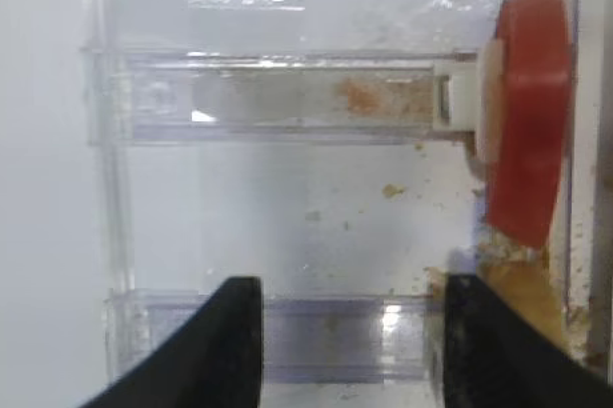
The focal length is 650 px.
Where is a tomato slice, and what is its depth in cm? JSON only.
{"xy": [536, 92], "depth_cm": 18.2}
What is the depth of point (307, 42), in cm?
25.4
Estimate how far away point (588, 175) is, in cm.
25.7
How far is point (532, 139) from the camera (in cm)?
18.7
